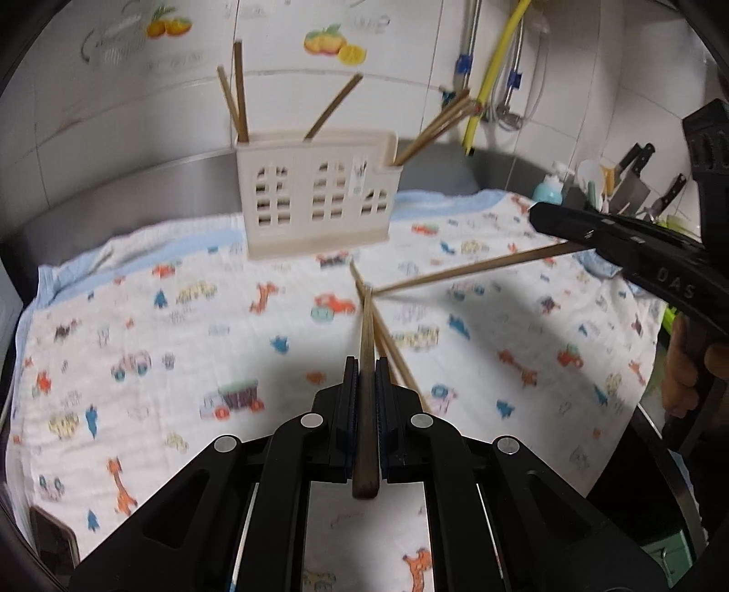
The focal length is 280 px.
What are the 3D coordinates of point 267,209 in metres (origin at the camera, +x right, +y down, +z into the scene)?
(-0.109, -0.093, 0.284)

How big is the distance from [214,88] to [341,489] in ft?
1.507

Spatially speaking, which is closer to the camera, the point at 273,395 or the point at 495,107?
the point at 273,395

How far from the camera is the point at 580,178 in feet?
1.475

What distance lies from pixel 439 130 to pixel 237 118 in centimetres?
21.6

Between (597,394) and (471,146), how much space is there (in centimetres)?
51.7

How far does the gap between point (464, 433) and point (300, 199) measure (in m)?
0.278

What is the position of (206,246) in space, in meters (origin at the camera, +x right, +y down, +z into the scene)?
(-0.215, -0.064, 0.327)

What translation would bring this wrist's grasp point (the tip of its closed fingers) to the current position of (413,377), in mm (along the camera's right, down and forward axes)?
(40, 36, 100)

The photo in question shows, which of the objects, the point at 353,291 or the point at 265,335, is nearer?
the point at 265,335

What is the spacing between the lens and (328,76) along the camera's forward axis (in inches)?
12.56

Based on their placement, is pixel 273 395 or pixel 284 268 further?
pixel 284 268

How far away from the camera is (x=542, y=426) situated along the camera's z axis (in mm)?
199

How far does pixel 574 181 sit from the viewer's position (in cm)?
46.6

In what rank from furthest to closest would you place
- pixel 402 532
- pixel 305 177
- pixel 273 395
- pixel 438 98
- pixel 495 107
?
pixel 495 107 > pixel 438 98 > pixel 305 177 > pixel 273 395 > pixel 402 532

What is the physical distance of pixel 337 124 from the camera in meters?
0.383

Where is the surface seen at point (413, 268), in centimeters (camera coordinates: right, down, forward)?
(5.7, -3.2, 34.3)

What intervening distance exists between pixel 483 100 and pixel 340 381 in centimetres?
56.7

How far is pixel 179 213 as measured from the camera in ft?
1.056

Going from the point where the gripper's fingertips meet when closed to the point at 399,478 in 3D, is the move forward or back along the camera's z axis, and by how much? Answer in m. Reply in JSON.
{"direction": "back", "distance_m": 0.064}

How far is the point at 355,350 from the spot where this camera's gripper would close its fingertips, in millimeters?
116

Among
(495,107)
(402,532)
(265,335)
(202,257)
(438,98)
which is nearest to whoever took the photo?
(402,532)

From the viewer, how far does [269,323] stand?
254 millimetres

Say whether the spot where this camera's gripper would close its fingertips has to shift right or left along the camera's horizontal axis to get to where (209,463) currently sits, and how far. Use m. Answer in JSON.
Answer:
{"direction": "left", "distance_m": 0.042}

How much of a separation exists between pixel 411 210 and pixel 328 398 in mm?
425

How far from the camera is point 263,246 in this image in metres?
0.314

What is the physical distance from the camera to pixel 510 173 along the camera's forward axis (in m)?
0.607
